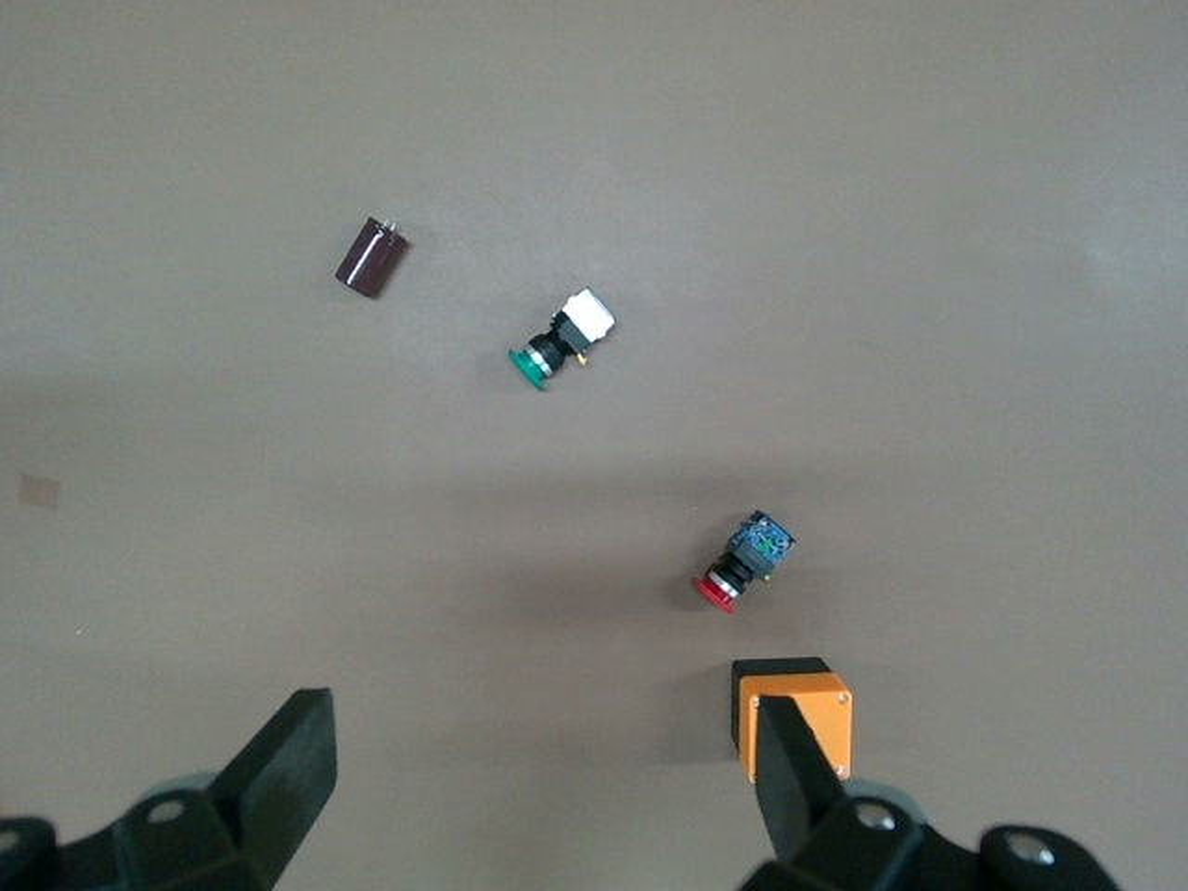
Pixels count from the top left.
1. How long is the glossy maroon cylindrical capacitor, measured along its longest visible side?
0.053 m
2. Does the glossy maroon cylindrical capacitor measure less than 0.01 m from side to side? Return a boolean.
False
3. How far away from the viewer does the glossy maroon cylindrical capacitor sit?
0.514 m
